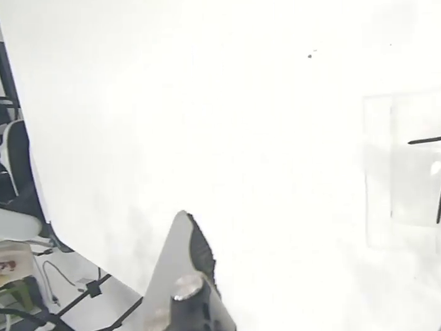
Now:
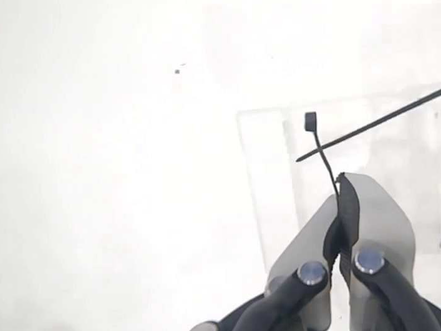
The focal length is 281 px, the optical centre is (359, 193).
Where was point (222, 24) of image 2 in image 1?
[362, 22]
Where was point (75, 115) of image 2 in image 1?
[238, 96]
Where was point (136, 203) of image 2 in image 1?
[270, 168]
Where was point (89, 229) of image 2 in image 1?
[234, 184]
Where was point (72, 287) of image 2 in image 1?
[216, 228]
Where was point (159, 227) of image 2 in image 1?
[284, 189]
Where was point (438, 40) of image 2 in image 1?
out of view
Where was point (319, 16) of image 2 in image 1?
out of view
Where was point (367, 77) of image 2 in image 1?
out of view
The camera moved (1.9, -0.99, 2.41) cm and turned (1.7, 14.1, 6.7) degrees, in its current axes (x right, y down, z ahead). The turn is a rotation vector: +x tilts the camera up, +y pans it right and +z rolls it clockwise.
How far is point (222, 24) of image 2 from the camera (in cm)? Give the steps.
In image 1: (362, 22)
Lens distortion: small
Without the rotation = (362, 22) rotated by (-1.7, -14.1, -6.7) degrees = (272, 32)
Disparity in x = 272 - 222 = 50 px
Pixels from centre = 272 - 359 = -87 px
Depth = (focal length × move right - pixels from centre × move ahead) / disparity = (281 × 1.9 - (-87) × 2.41) / 50 = (533.9 - (-209.67)) / 50 = 743.57 / 50 = 14.9 cm
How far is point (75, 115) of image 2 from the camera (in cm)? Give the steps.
In image 1: (238, 96)
Lens distortion: small
Without the rotation = (238, 96) rotated by (-1.7, -14.1, -6.7) degrees = (134, 112)
Disparity in x = 134 - 75 = 59 px
Pixels from centre = 134 - 359 = -225 px
Depth = (focal length × move right - pixels from centre × move ahead) / disparity = (281 × 1.9 - (-225) × 2.41) / 59 = (533.9 - (-542.25)) / 59 = 1076.15 / 59 = 18.2 cm
